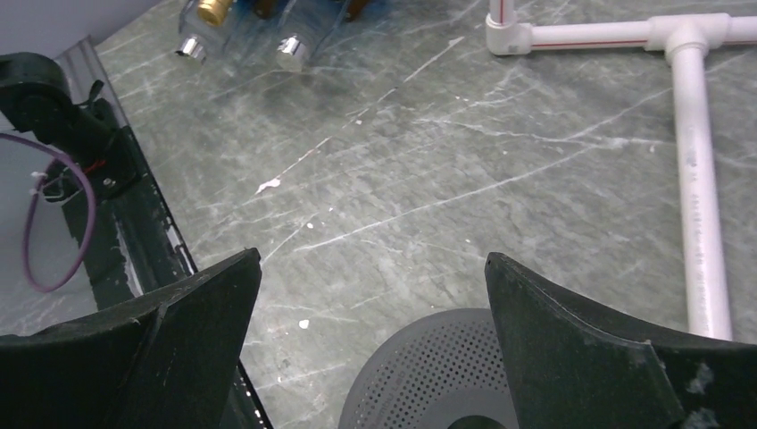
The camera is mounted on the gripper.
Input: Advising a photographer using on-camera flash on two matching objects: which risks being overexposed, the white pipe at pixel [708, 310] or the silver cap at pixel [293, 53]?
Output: The white pipe.
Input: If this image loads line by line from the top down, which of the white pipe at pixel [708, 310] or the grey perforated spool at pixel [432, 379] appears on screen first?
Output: The white pipe.
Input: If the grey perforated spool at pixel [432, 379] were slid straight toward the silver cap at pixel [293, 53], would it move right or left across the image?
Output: Left.
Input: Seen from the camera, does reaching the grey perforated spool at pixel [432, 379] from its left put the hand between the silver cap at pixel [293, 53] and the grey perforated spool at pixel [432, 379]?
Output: Yes.
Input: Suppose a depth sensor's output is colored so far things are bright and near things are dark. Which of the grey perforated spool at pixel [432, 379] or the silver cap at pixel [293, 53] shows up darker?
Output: The grey perforated spool.
